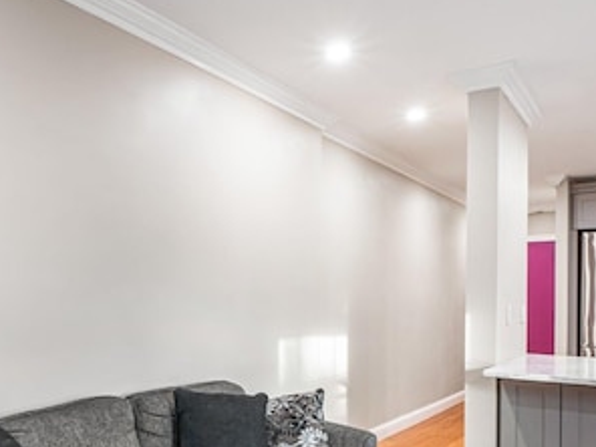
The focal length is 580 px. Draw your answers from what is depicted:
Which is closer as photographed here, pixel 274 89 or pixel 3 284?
pixel 3 284

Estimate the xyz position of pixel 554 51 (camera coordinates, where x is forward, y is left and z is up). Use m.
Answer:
(3.47, -1.36, 0.90)

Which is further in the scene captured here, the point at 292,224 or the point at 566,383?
the point at 292,224

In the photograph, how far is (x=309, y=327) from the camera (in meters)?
4.16

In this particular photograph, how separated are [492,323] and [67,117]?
2.67 metres

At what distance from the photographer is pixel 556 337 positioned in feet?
20.9

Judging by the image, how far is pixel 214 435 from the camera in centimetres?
244

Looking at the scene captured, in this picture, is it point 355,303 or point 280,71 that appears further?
point 355,303

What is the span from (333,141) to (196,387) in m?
2.53

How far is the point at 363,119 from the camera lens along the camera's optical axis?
4.58 metres

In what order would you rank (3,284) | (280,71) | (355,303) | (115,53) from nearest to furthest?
(3,284)
(115,53)
(280,71)
(355,303)

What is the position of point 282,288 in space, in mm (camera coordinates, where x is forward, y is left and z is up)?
(3892, 117, -455)

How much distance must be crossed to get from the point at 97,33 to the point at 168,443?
1901 mm

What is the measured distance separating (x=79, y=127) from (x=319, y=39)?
1350 mm

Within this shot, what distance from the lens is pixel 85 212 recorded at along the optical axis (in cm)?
255

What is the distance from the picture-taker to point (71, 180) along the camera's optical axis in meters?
2.51

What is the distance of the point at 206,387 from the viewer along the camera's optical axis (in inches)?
114

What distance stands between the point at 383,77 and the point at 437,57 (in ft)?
1.22

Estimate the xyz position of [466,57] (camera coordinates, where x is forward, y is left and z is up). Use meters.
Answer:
(3.50, -0.91, 0.89)

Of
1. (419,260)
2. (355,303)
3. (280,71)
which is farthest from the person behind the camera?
(419,260)

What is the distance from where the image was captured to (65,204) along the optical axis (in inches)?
97.0

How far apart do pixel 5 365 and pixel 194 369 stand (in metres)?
1.14

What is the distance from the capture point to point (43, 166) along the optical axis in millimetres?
2394
